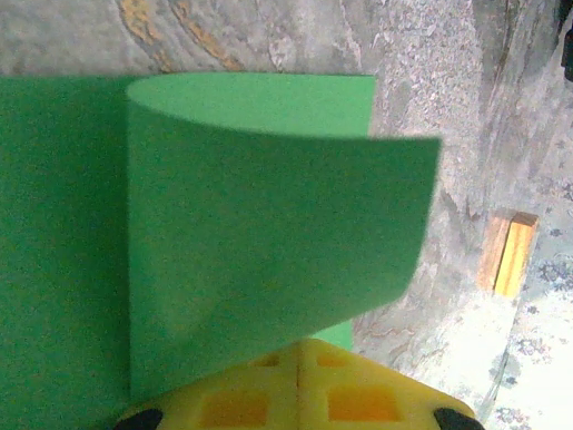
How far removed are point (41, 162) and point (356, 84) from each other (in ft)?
0.213

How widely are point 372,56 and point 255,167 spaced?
4.9cm

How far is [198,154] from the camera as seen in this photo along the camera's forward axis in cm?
5.7

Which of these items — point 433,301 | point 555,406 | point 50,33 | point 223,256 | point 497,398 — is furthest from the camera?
point 497,398

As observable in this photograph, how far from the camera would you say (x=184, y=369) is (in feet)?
0.228

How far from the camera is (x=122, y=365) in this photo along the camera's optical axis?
0.207 ft

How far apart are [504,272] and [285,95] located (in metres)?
0.313

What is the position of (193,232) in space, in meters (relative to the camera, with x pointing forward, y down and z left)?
(0.061, 0.002, 0.013)

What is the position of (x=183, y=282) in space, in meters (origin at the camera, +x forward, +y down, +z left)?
(0.063, 0.010, 0.015)

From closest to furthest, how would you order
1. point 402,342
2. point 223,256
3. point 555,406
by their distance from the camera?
point 223,256
point 402,342
point 555,406

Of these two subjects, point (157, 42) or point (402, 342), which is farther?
point (402, 342)

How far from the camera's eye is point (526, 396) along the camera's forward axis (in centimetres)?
63.6

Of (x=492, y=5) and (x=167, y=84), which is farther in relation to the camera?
(x=492, y=5)

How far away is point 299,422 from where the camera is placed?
0.061 metres

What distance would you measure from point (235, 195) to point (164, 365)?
0.095 feet

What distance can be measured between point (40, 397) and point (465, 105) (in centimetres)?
15.4

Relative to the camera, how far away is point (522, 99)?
0.235 m

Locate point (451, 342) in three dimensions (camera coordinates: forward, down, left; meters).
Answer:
(0.257, 0.075, -0.097)

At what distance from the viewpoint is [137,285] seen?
6.1cm

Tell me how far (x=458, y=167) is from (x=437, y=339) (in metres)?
0.099

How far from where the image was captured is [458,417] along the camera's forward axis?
6.2cm

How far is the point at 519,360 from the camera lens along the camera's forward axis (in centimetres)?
63.6

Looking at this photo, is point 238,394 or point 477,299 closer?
point 238,394
